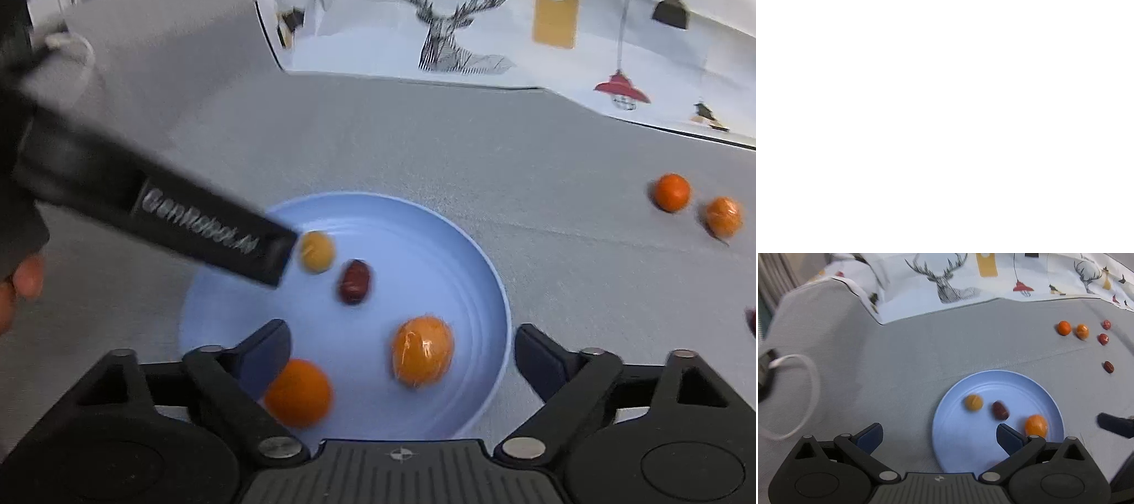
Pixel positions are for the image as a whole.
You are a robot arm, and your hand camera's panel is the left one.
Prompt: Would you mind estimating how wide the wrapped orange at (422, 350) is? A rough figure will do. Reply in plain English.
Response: I'd put it at 4 centimeters.

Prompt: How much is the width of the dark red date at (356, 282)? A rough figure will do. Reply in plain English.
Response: 2 centimeters

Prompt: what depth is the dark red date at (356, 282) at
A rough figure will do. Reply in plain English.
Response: It's about 26 centimeters away.

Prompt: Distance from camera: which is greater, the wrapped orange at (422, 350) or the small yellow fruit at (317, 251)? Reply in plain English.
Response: The small yellow fruit is further.

